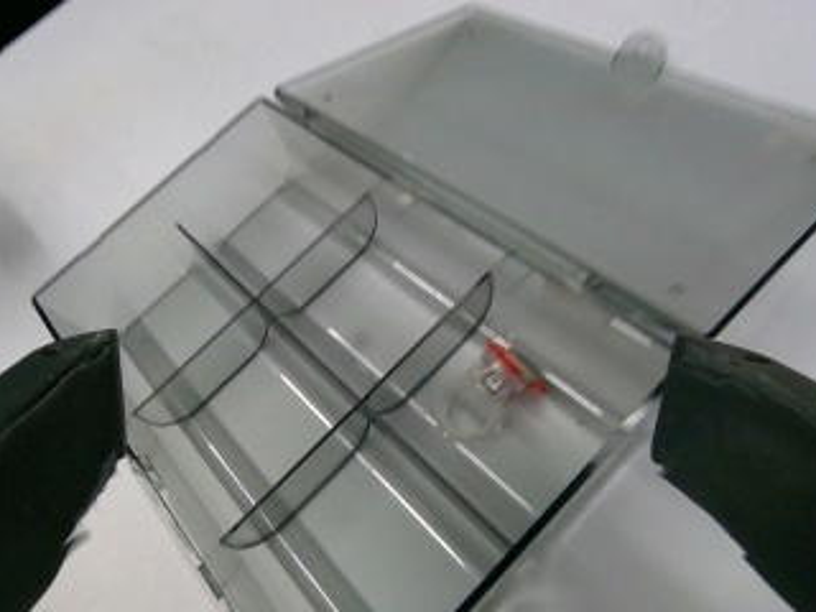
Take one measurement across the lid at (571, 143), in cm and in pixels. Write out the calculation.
Actual span ≈ 20.9 cm
Opposite edges: (367, 48), (792, 246)
Span in pixels = √((792 - 367)² + (246 - 48)²) = 469 px
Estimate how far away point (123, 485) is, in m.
0.21
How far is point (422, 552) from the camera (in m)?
0.17
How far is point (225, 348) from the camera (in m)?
0.23
